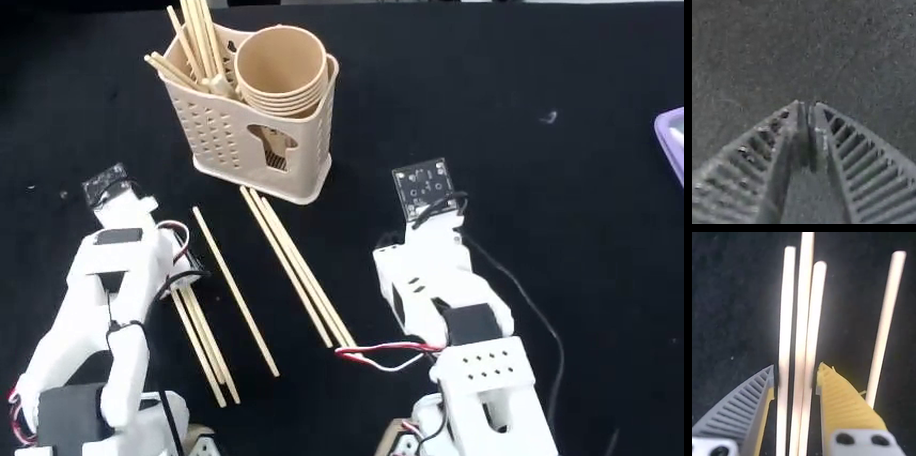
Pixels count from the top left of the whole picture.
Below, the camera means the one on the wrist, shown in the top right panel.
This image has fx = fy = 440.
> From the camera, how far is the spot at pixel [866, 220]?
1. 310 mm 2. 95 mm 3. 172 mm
2. 95 mm
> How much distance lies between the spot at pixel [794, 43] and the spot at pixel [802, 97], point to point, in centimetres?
2.4 cm
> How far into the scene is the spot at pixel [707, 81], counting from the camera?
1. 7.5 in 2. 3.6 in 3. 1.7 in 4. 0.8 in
1. 7.5 in
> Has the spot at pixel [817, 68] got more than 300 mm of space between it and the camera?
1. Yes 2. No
2. No
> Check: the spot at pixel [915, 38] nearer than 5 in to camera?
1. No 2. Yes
1. No
